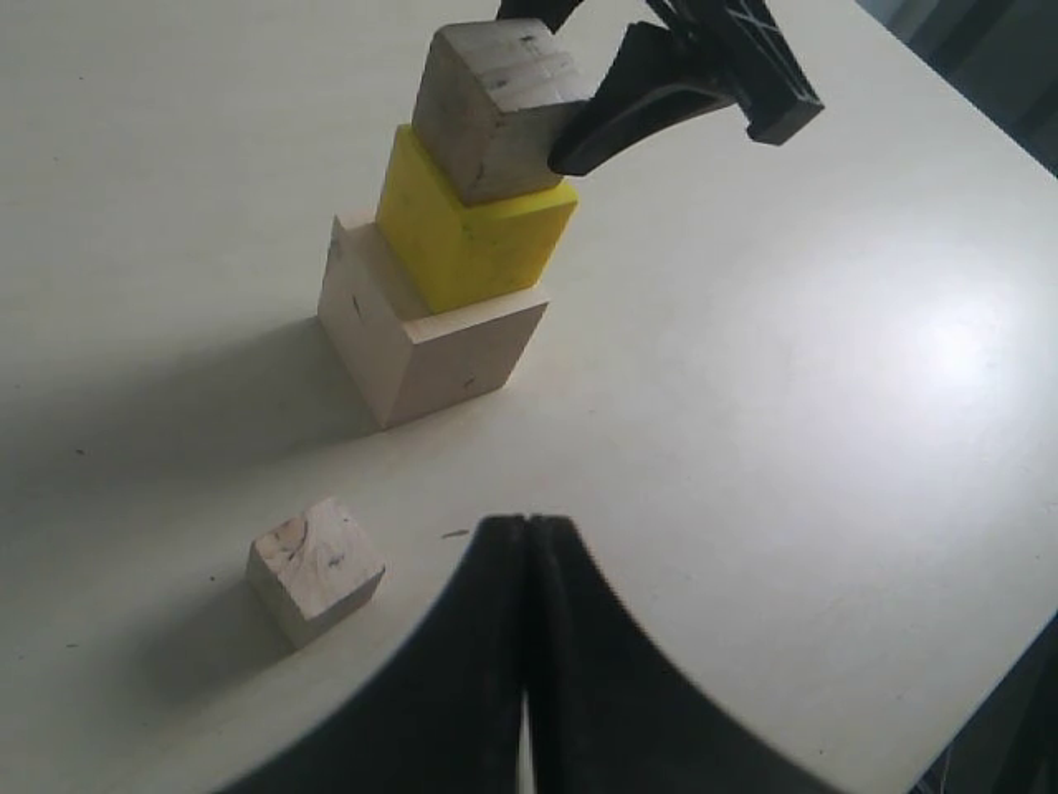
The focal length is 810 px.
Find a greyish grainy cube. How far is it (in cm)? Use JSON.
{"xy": [491, 103], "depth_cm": 29.3}
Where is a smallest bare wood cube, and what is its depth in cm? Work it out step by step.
Pixel: (316, 568)
Endpoints: (265, 602), (365, 533)
Span in the image = √((365 − 265)² + (602 − 533)²) = 121 px
Physical span ≈ 5.0 cm
Distance from the camera = focal length × physical span ÷ span in the image = 810 × 5.0 ÷ 121 = 33.5 cm
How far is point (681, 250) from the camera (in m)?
0.577
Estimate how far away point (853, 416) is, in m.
0.534
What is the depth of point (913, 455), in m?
0.530
